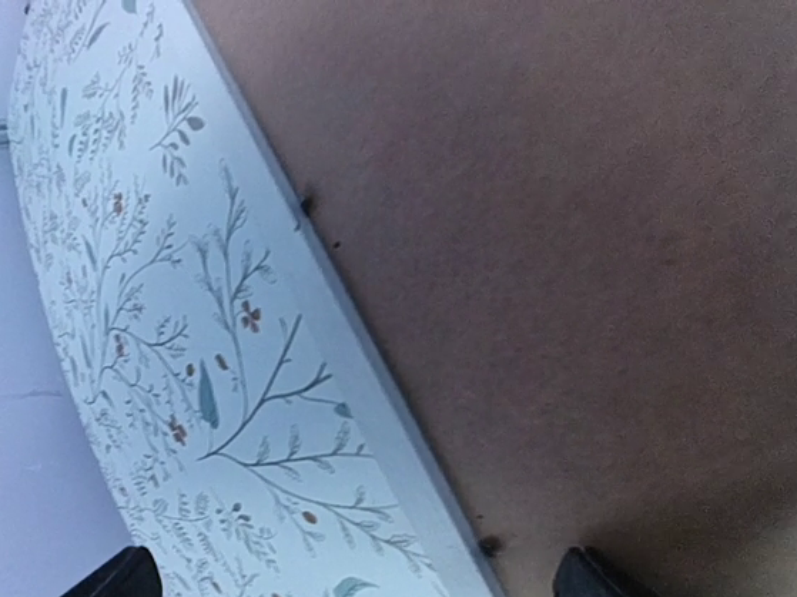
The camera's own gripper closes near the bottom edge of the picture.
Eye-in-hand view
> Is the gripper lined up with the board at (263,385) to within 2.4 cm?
no
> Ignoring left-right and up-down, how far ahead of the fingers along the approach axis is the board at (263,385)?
89 mm forward.
